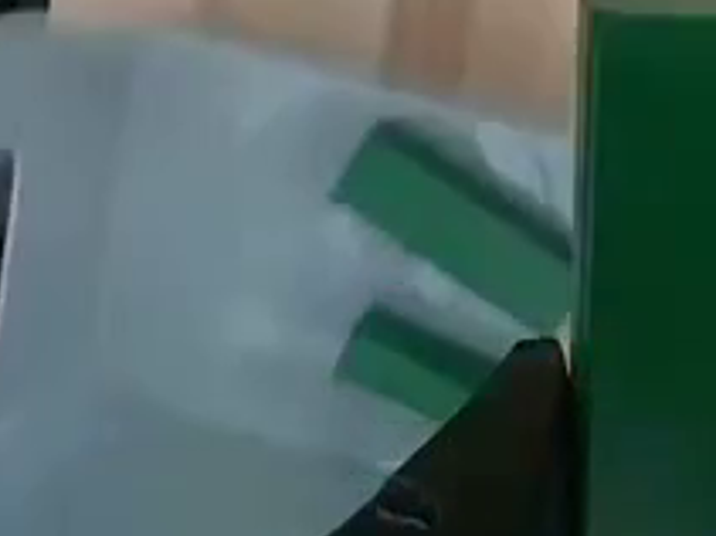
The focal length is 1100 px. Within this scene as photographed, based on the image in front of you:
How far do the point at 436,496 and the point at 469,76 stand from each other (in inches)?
9.80

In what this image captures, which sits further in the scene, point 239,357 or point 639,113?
point 239,357

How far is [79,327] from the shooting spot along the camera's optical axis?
1.156ft

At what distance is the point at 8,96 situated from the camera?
27.6cm

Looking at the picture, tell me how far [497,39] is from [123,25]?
0.108 m

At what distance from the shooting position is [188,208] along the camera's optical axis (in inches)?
13.51

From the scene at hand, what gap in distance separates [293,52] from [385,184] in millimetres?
48

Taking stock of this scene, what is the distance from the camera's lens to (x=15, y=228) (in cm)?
30.5

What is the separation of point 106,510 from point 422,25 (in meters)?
0.157

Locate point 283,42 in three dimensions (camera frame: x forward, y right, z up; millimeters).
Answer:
(323, -20, 64)

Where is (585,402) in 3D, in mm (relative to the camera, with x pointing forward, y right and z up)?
(86, 18, -11)

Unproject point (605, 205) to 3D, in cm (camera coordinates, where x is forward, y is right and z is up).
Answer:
(8.0, 1.8, 0.5)

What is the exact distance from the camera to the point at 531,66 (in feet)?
1.004

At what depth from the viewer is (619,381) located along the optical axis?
85 millimetres

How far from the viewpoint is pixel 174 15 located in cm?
33.0

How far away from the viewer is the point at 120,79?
1.077ft

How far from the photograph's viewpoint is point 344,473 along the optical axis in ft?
1.144

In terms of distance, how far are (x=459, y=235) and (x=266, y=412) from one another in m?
0.092
